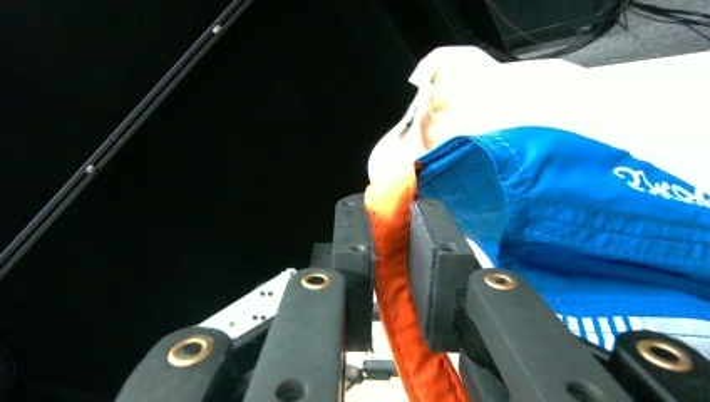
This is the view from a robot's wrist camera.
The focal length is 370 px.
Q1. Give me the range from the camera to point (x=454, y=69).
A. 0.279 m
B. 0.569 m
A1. A

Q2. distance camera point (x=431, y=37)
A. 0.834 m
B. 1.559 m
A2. B

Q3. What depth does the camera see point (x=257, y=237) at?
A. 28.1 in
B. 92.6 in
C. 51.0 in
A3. C

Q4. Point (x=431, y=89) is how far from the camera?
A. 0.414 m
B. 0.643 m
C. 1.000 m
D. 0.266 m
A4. D

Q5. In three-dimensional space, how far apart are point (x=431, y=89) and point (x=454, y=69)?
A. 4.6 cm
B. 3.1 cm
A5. B

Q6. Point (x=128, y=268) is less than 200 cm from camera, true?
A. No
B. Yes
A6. B

